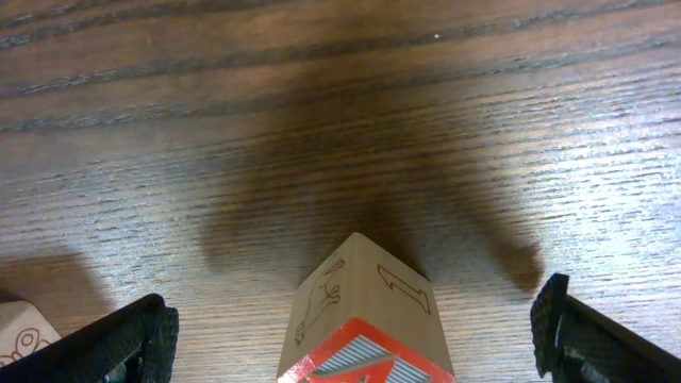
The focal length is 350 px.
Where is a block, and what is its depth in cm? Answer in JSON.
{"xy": [365, 334], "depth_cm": 7.2}
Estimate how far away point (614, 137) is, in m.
0.079
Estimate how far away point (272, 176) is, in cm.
8.9
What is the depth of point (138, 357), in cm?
8.3
